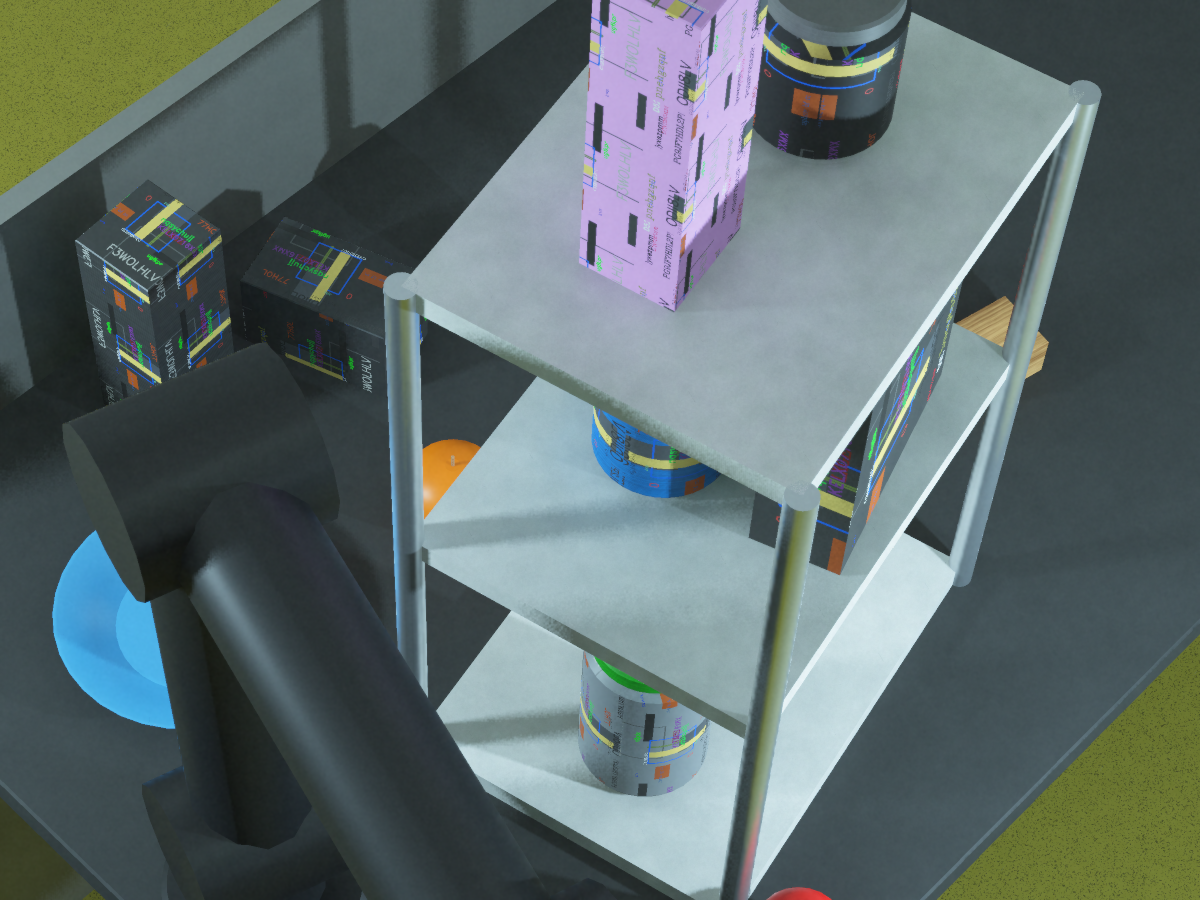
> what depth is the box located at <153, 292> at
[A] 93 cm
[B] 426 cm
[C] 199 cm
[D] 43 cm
C
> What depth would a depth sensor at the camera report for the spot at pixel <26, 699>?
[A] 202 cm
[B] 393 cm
A
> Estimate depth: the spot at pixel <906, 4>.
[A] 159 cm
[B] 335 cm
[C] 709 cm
A
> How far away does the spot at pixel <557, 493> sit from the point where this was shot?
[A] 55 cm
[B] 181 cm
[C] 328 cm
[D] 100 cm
B
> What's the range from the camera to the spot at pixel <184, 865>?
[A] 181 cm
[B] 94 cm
A
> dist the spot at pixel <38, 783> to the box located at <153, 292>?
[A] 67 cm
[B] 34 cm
B
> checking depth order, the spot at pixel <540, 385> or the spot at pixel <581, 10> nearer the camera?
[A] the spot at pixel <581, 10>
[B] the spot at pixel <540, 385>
B
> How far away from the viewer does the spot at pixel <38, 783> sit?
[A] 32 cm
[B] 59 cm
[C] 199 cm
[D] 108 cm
C
